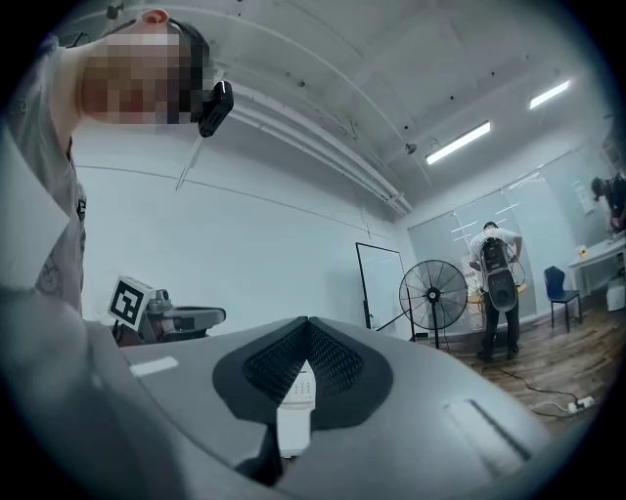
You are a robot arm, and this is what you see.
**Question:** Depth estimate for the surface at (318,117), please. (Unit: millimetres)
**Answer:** ~1564 millimetres

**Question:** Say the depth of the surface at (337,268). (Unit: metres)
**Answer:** ~1.617 metres

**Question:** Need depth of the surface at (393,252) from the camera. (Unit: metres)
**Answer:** ~1.991 metres

